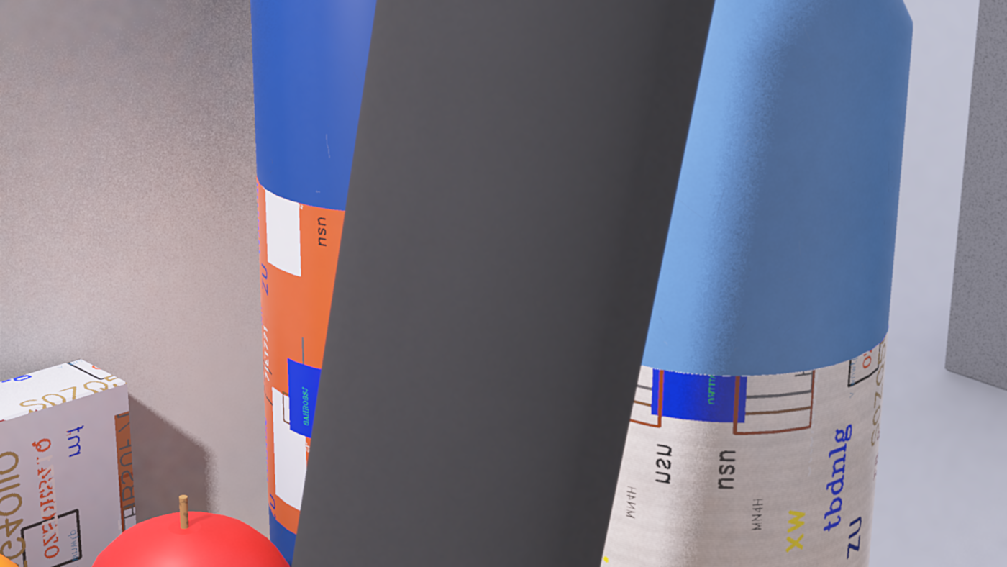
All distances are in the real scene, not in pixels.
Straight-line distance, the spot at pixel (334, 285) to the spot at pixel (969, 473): two hundred two centimetres.
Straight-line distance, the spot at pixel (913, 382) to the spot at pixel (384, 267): two hundred twenty-eight centimetres.
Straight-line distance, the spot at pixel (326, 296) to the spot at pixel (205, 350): ten centimetres.
